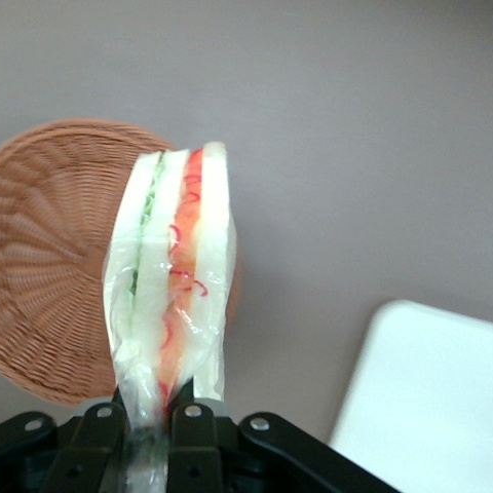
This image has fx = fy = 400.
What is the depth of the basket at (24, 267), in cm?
40.4
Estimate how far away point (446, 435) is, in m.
0.460
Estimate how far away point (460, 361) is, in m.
0.447
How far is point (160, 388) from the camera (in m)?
0.127
